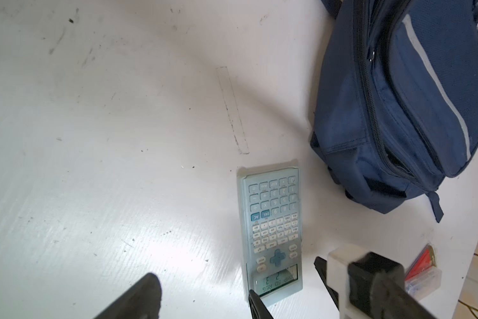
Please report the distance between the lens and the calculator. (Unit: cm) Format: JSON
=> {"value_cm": 26.7}
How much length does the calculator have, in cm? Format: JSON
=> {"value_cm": 17.0}
